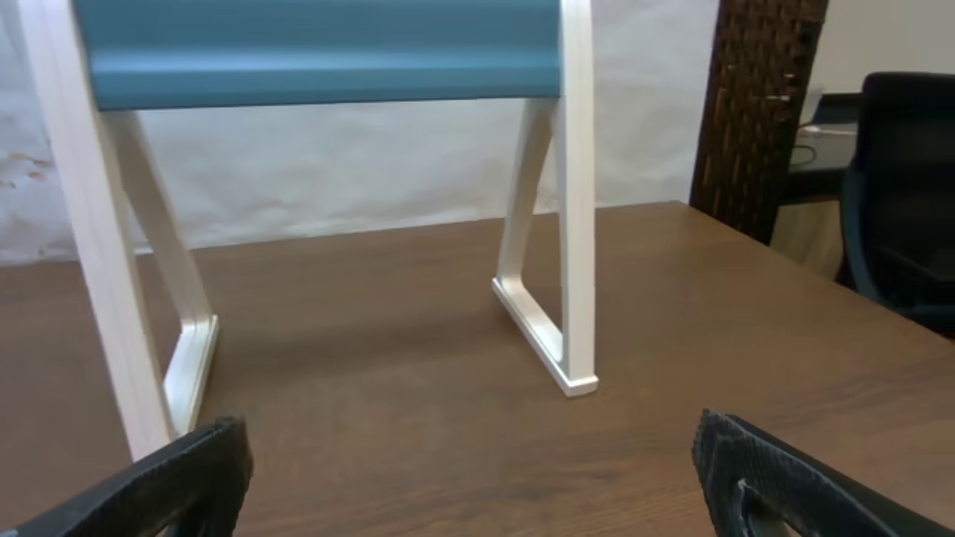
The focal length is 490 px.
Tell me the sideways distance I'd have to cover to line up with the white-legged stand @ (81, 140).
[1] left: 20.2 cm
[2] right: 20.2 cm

[1] left: 20.2 cm

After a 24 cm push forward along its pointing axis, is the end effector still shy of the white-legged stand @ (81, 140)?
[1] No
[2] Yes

[1] No

